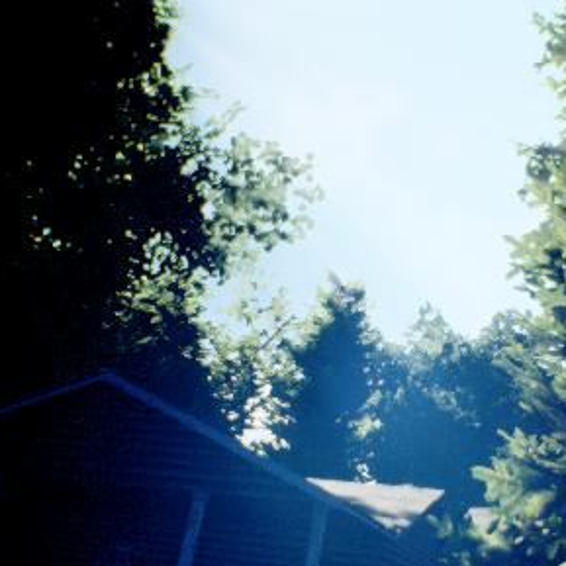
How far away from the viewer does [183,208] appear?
33.2 meters

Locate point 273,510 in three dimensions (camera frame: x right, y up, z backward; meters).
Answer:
(-0.18, -4.96, -13.41)

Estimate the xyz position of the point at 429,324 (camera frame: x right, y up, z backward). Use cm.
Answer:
(1756, -502, -7250)

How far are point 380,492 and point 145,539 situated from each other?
712 cm

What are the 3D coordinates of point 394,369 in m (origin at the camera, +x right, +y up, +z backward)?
(11.74, -9.11, -63.78)

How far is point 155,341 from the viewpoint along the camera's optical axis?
4096 centimetres

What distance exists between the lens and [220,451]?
1265 centimetres

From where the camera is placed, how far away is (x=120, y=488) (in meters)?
13.8

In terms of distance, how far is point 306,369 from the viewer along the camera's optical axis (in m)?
45.3

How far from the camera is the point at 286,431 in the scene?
42.8 meters

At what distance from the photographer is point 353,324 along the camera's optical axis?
1789 inches

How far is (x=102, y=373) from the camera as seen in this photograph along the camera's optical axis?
14.0 metres

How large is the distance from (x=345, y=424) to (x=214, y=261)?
604 inches

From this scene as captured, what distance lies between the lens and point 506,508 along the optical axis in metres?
6.16

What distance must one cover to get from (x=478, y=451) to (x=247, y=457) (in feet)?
155

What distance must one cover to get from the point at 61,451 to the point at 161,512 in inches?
172

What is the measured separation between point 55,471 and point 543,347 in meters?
10.4
